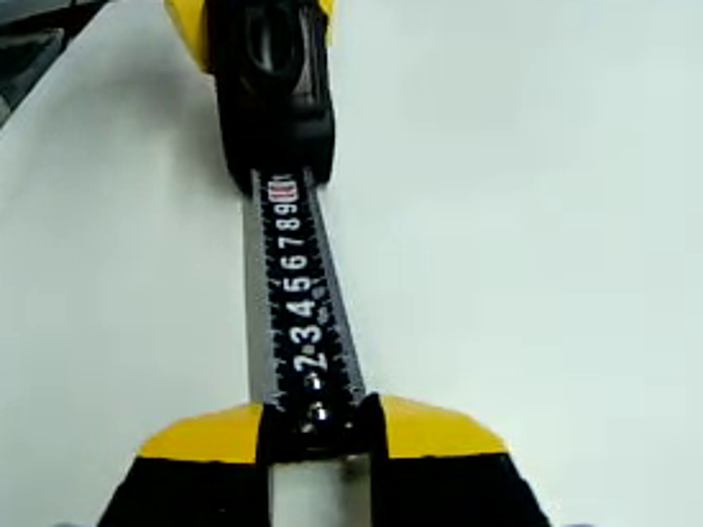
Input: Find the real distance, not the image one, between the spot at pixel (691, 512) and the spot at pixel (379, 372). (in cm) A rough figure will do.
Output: About 9cm
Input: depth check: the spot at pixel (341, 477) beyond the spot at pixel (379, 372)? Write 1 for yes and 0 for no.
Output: 0
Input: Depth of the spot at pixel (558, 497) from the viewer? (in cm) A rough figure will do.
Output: About 12cm
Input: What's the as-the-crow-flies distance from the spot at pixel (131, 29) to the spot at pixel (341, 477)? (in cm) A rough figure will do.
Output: About 41cm
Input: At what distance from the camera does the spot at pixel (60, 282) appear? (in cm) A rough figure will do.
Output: About 17cm
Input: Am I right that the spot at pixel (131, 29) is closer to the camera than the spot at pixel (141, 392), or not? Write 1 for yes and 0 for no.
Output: 0
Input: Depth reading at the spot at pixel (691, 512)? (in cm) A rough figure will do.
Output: About 11cm
